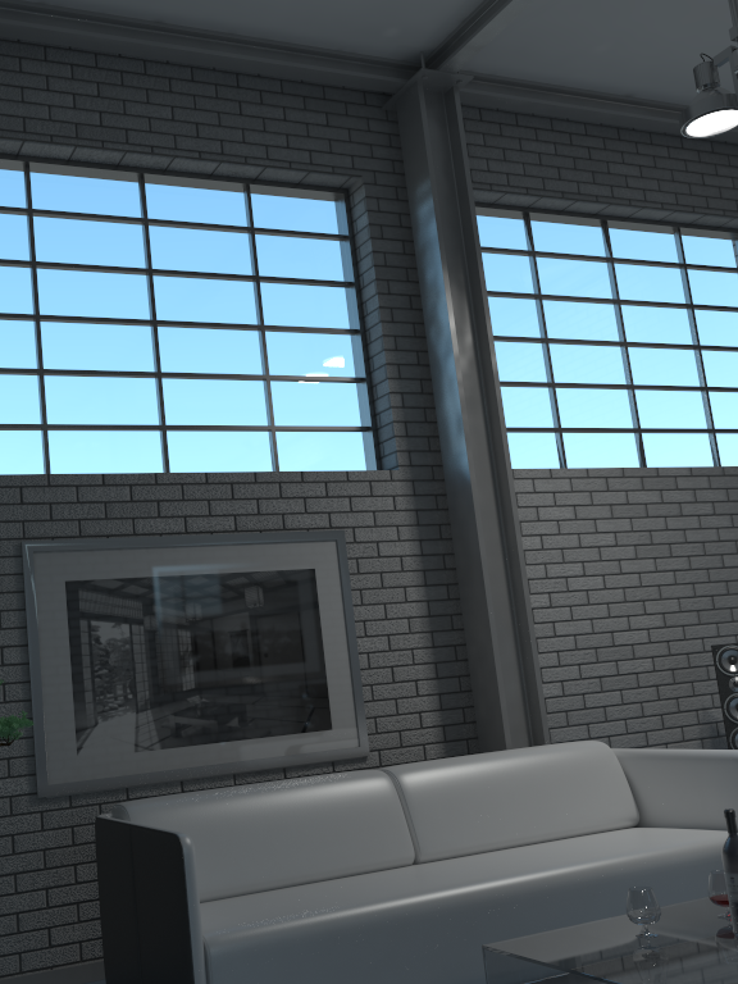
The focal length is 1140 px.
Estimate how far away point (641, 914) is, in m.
3.001
